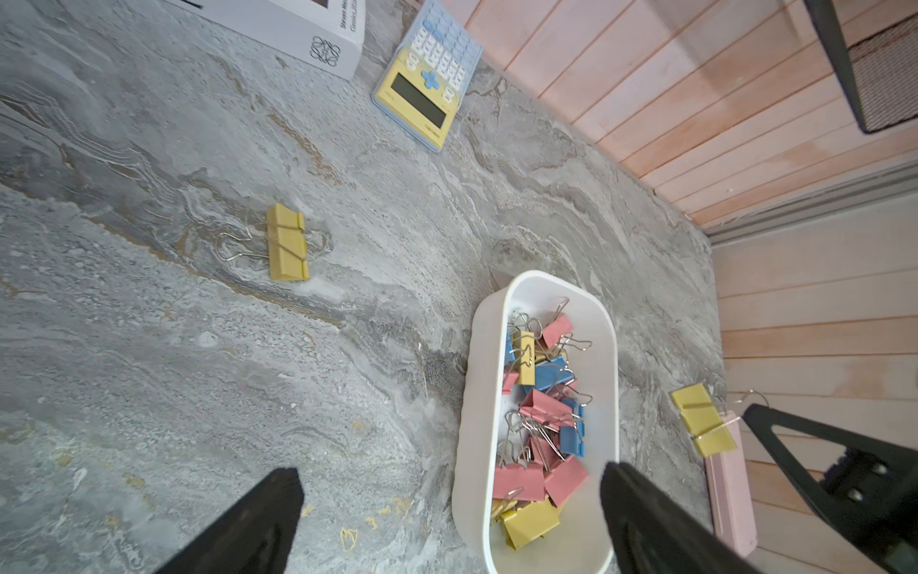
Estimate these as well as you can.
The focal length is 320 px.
<question>What's the distance between the gripper's fingertips and the shallow white plastic storage box @ (575, 548) in m? Just the number.</question>
<answer>0.292</answer>
<question>How far left or right of the fingertips is the unloaded yellow binder clip @ (288, 261) in m? Just the number. Positive means right.</question>
<answer>-0.116</answer>
<question>Going 0.063 metres along the direction the fingers point: short of the unloaded yellow binder clip @ (288, 261) still?</question>
<answer>yes</answer>
<question>how far up or down should you move the gripper, in its own frame, to line up on the unloaded yellow binder clip @ (288, 261) in m? Just the number. Use signs: + is up.</question>
<answer>+0.003</answer>
